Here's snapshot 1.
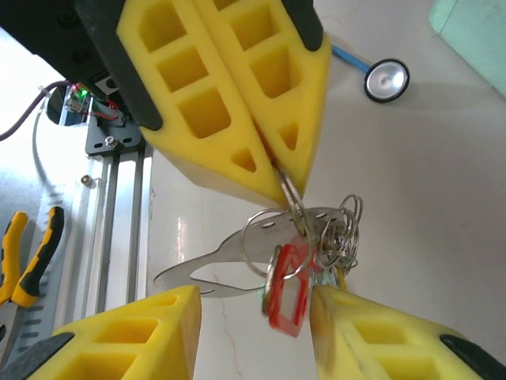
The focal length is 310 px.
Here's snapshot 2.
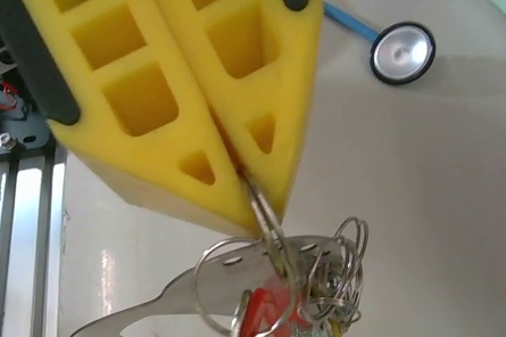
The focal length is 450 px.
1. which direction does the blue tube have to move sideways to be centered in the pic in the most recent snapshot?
left
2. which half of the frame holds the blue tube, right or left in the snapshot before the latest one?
right
